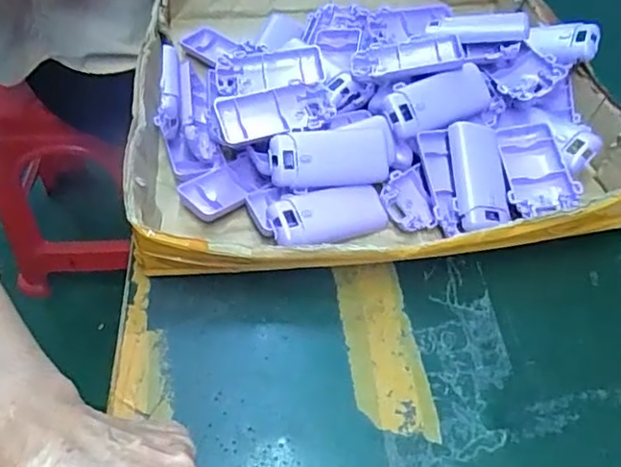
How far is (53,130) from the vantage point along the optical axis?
39.76 inches

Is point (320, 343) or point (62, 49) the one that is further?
point (62, 49)

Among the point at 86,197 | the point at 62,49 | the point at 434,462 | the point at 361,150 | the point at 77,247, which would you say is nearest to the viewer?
the point at 434,462

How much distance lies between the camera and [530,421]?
37.6 centimetres

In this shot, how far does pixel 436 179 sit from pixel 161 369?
26.1 centimetres

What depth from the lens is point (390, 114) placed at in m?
0.473

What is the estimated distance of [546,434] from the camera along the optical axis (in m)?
0.372

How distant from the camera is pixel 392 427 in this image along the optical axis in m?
0.370

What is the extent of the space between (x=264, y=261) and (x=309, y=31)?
323 millimetres

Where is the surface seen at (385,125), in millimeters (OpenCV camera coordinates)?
(62, -91, 473)

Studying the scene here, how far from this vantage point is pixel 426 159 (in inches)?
18.70

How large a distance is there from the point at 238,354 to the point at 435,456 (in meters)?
0.141

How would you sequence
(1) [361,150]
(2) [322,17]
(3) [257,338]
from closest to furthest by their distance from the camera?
(3) [257,338]
(1) [361,150]
(2) [322,17]

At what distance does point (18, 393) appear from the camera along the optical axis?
264 millimetres

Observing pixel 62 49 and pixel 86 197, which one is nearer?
pixel 62 49

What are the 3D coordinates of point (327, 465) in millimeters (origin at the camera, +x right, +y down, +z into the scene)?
(10, 138, 352)

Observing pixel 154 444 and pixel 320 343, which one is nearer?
pixel 154 444

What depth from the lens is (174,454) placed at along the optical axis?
261 millimetres

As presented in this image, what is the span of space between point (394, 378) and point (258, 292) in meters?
0.118

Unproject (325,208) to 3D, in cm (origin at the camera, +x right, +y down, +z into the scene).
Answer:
(1.1, -1.9, 43.6)

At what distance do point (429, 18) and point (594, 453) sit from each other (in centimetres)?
40.1

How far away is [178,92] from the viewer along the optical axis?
476 millimetres

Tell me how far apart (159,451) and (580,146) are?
0.398 m
